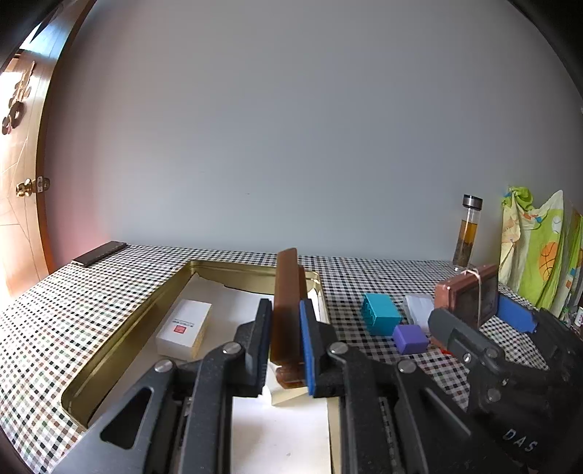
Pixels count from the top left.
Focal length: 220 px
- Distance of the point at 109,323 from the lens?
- ~21.7 centimetres
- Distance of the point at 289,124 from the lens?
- ~44.7 centimetres
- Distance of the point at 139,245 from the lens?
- ~50.1 centimetres
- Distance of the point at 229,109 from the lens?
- ~43.2 centimetres
